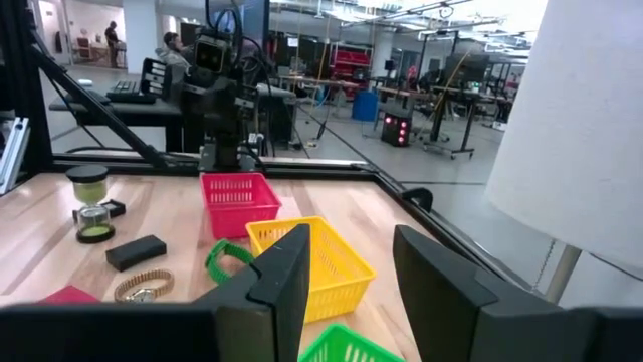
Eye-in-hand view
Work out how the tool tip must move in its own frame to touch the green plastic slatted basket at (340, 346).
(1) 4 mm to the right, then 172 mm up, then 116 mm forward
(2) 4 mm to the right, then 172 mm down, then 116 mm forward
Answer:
(2)
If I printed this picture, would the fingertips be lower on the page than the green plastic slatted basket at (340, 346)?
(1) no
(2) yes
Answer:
(1)
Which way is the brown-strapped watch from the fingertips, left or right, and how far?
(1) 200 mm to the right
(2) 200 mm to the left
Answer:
(2)
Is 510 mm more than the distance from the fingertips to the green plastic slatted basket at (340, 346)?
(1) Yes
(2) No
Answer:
(1)
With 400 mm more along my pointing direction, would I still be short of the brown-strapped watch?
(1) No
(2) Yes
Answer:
(1)
